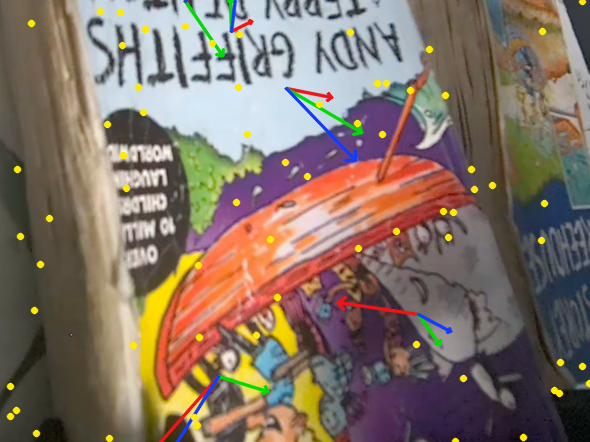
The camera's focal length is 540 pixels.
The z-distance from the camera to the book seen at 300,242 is thirteen centimetres.
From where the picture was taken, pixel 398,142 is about sixteen centimetres away.
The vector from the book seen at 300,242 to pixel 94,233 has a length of six centimetres.
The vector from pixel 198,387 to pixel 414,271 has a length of seven centimetres.
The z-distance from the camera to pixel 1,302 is ten centimetres.
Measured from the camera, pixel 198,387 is ten centimetres away.
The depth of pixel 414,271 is fifteen centimetres.
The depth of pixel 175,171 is ten centimetres.
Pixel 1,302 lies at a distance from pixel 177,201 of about four centimetres.
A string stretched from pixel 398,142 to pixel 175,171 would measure seven centimetres.
